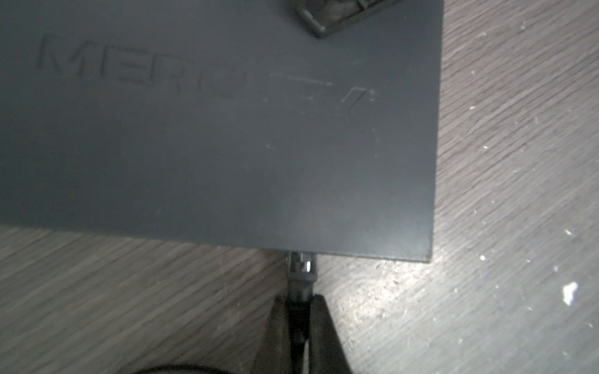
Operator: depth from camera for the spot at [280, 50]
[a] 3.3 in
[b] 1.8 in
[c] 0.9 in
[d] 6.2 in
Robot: a
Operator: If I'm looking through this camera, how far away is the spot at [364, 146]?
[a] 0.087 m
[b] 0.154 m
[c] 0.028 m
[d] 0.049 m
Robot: a
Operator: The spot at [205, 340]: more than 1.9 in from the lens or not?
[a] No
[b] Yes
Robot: b
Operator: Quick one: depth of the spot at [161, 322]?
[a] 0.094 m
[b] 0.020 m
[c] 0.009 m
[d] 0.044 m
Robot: a
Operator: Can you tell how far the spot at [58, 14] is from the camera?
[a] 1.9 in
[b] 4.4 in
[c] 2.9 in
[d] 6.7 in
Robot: c
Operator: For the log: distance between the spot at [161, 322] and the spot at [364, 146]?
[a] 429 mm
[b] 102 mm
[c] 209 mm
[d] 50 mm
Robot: b
